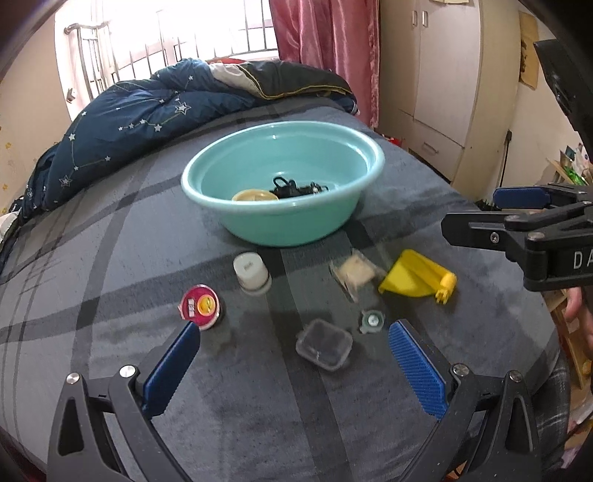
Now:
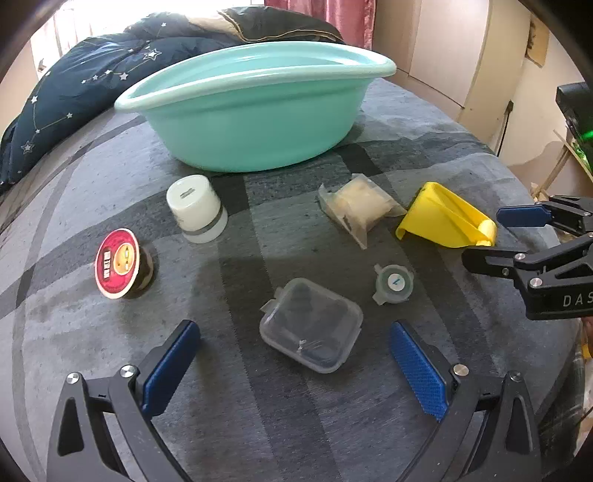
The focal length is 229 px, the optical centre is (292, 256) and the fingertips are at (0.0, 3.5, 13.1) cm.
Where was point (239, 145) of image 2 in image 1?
[278, 234]
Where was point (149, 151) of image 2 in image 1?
[201, 217]
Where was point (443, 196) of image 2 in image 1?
[416, 259]
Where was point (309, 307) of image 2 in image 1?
[323, 335]
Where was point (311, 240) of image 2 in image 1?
[325, 296]
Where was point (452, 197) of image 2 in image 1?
[423, 259]
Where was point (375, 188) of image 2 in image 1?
[365, 260]
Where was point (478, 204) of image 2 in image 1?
[443, 262]
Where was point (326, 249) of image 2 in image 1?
[334, 302]
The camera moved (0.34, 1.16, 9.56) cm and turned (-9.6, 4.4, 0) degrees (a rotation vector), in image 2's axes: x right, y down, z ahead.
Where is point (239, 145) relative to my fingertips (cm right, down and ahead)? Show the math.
In image 1: (278, 234)
Lens distortion: too large to triangulate
Depth ≈ 14.2 cm
Right of the camera ≈ -3.7 cm
Down from the camera ≈ -7.6 cm
From the fingertips = (right, down, depth) − fingertips = (-3.7, -7.6, 14.2) − (0.0, 3.5, 13.1) = (-3.7, -11.1, 1.1) cm
Would the fingertips close on that exact spot? no
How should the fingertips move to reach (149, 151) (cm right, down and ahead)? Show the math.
In image 1: (201, 217)
Lens distortion: too large to triangulate
Depth ≈ 21.7 cm
Right of the camera ≈ -17.3 cm
Down from the camera ≈ -12.6 cm
From the fingertips = (right, down, depth) − fingertips = (-17.3, -12.6, 21.7) − (0.0, 3.5, 13.1) = (-17.3, -16.1, 8.6) cm
Would the fingertips close on that exact spot? no
